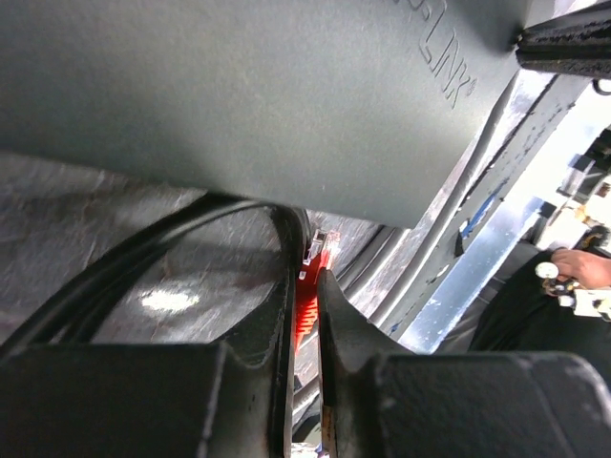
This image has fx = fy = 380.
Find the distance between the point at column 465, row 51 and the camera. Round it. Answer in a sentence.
The point at column 465, row 51 is at a depth of 10 centimetres.
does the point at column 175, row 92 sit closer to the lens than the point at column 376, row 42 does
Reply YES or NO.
YES.
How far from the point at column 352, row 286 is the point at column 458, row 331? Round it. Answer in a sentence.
The straight-line distance between the point at column 458, row 331 and the point at column 352, row 286 is 86 centimetres.
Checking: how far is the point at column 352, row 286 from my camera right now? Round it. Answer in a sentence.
Along the camera's viewing axis, the point at column 352, row 286 is 20 centimetres out.
